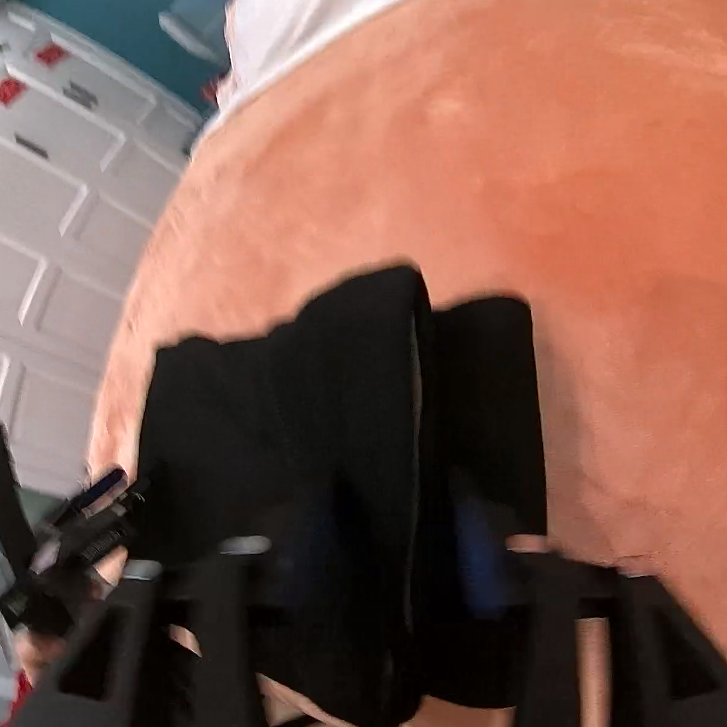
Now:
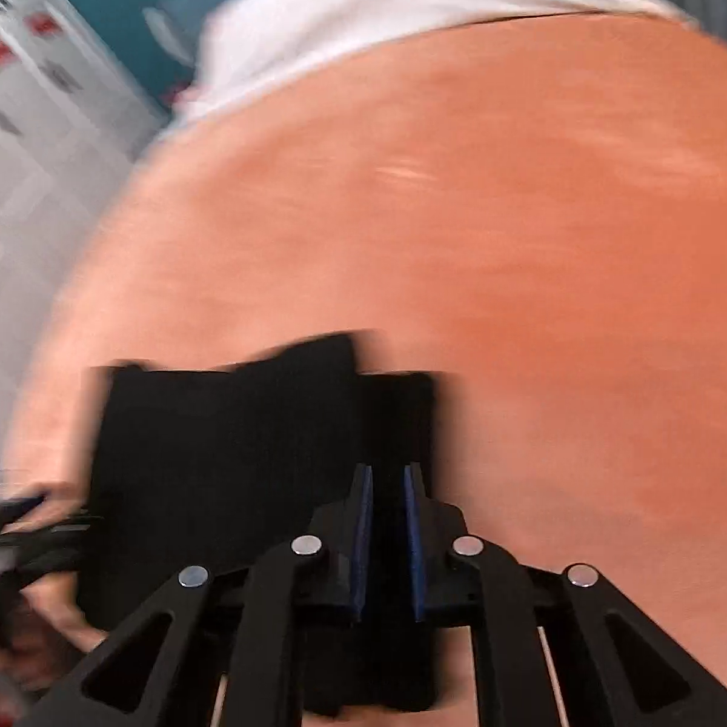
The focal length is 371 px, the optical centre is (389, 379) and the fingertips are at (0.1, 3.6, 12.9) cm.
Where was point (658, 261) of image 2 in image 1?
out of view
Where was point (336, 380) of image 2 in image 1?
[398, 315]
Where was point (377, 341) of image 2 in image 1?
[444, 274]
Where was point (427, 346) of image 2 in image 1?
[497, 271]
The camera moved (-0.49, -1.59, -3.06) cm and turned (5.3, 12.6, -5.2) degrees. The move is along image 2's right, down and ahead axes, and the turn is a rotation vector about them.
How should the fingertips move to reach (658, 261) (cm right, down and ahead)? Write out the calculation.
Same point in image 1: out of view, so can't triangulate
Depth ~ 21.6 cm
Right of the camera ~ 20.4 cm
Down from the camera ~ -8.9 cm
From the fingertips = (right, down, depth) - fingertips = (20.4, -8.9, 21.6) - (0.1, 3.6, 12.9) = (20.3, -12.5, 8.7) cm
Is that point where the fingertips would close? no
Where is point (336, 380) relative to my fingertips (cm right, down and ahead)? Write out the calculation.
Same point in image 1: (398, 315)
Lens distortion: small
With the camera's turn undone = (398, 315) rotated by (-5.3, -12.6, 5.2) degrees = (320, 347)
Shift in y = 347 - 380 = -33 px
Pixels from centre = 347 - 379 = -32 px
Depth = (focal length * move down - pixels from centre * move ahead) / shift = (371 * (-1.59) - (-32) * (-3.06)) / (-33) = (-589.89 - 97.92) / (-33) = -687.81 / (-33) = 20.8 cm
Right of the camera = (x - centre x) * depth / focal length = (336 - 389) * 20.8 / 371 = -3.0 cm
Down from the camera = (y - centre y) * depth / focal length = (380 - 379) * 20.8 / 371 = 0.1 cm
From the fingertips = (right, down, depth) - fingertips = (-3.0, 0.1, 20.8) - (0.1, 3.6, 12.9) = (-3.1, -3.5, 7.9) cm
Is that point where the fingertips would close? no
